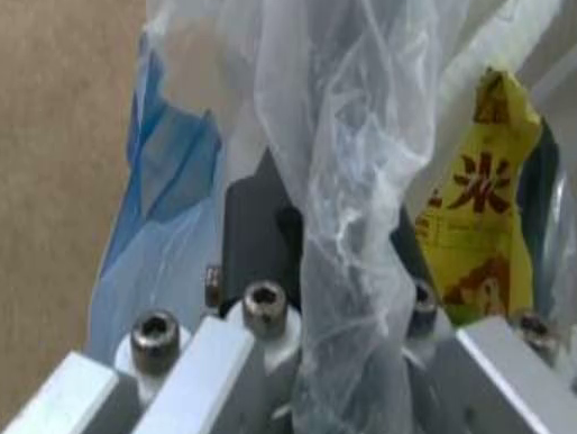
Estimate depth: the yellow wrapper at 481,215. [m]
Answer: Approximately 0.158 m.
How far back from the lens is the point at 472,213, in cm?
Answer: Roughly 15.8 cm.
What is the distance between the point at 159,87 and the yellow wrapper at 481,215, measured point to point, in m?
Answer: Roughly 0.097 m.
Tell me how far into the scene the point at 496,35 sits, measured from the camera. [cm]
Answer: The point at 496,35 sits about 15.3 cm away.
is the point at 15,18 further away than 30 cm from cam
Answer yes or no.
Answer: yes
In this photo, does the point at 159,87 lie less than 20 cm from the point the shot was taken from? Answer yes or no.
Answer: yes
